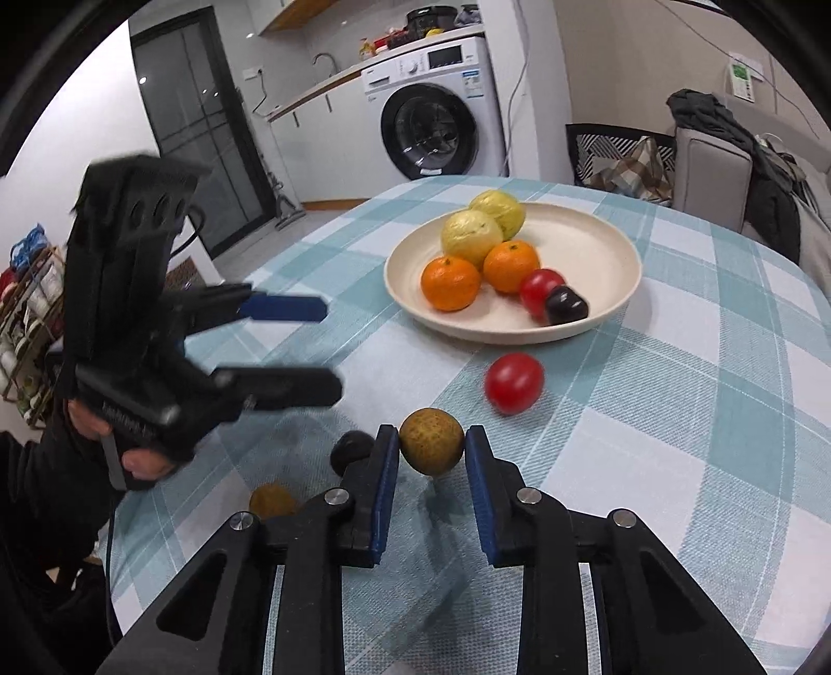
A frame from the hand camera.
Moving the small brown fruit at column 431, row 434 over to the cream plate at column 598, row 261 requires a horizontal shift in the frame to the right.
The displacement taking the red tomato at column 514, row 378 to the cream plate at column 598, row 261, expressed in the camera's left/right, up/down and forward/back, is 97 millimetres to the right, 88 millimetres up and 79 millimetres forward.
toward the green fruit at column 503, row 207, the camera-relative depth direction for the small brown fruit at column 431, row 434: farther
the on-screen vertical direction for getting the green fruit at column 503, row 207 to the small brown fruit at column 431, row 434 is down
